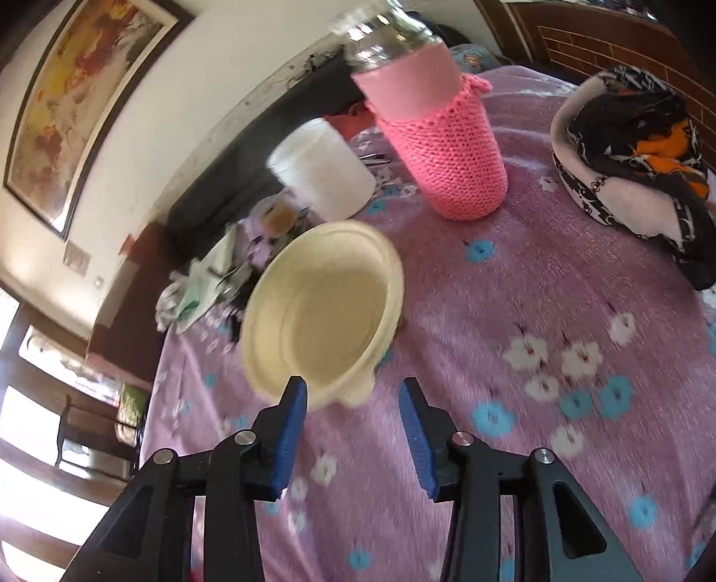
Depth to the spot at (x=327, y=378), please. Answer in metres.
0.214m.
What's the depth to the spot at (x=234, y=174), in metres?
1.239m.
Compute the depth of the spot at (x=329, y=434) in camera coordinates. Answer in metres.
0.193m.
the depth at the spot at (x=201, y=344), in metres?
0.400m.
